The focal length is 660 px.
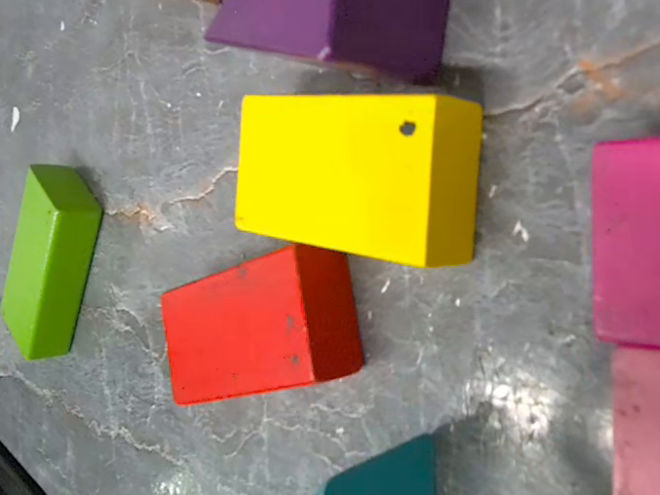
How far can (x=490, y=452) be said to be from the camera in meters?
0.13

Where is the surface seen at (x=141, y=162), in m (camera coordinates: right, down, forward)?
(-0.057, -0.026, 0.230)

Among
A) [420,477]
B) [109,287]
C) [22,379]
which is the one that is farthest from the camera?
[22,379]

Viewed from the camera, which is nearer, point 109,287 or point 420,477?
point 420,477

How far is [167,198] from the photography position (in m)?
0.22

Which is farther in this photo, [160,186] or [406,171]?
[160,186]

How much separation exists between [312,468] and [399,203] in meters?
0.08

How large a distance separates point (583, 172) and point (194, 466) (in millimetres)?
153

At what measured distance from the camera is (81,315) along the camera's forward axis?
269 millimetres

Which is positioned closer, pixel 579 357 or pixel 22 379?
pixel 579 357

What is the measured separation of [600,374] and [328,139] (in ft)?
0.23

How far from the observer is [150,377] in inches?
9.11

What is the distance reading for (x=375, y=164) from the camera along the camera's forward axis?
5.03 inches

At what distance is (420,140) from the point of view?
119 mm

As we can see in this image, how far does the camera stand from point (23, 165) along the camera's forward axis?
30.5cm

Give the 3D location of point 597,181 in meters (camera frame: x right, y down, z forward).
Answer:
(0.038, -0.009, 0.088)

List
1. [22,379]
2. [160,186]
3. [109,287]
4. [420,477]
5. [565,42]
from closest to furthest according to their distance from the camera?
1. [565,42]
2. [420,477]
3. [160,186]
4. [109,287]
5. [22,379]

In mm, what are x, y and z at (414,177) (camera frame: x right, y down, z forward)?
(16, -12, 120)

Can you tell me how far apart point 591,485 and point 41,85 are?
256mm

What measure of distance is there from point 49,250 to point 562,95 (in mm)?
193

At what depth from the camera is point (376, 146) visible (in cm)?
12.7

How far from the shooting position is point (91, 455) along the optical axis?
0.27 metres

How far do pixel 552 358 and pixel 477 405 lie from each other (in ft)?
0.07
